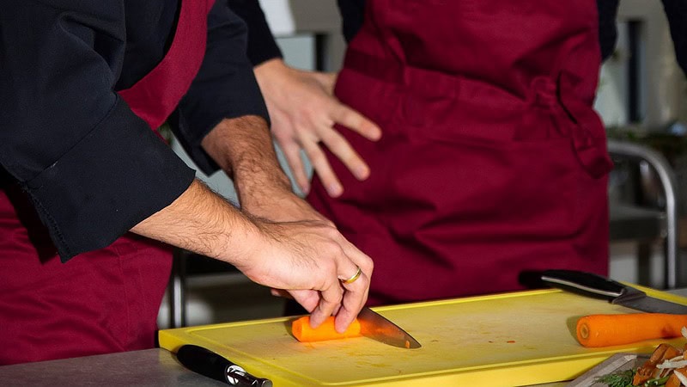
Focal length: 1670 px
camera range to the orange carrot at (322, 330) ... 1.8 m.
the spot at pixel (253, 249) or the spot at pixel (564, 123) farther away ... The spot at pixel (564, 123).
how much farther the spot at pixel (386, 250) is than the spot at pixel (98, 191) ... 0.6 m.
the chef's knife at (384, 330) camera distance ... 1.8 m.
